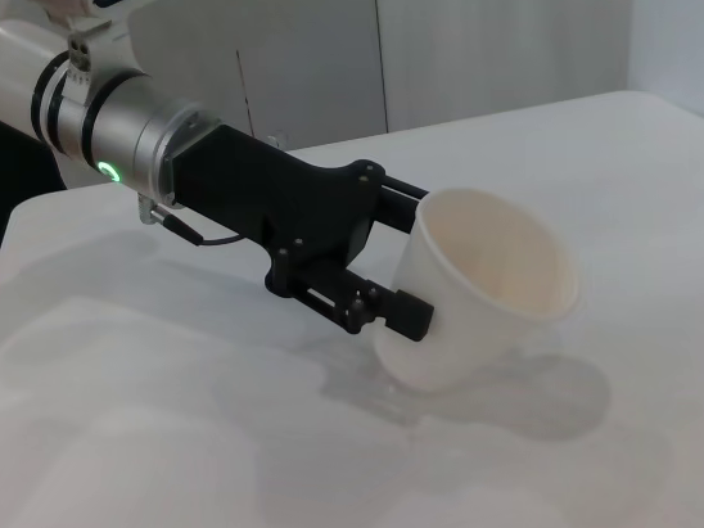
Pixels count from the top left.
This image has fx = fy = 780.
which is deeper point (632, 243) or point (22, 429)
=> Point (632, 243) is more distant.
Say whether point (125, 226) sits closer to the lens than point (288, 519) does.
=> no
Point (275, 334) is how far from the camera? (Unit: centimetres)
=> It's 46.1 cm away.
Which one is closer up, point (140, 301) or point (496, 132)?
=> Point (140, 301), it seems.
